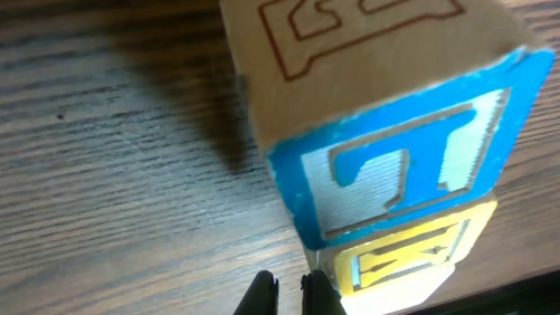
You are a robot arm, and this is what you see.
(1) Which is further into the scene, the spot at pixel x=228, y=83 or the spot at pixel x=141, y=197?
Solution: the spot at pixel x=141, y=197
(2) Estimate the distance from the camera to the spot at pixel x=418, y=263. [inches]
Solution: 3.0 inches
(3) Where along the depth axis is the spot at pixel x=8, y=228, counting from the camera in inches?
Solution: 3.3 inches
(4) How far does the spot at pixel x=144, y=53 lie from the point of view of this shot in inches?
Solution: 2.3 inches
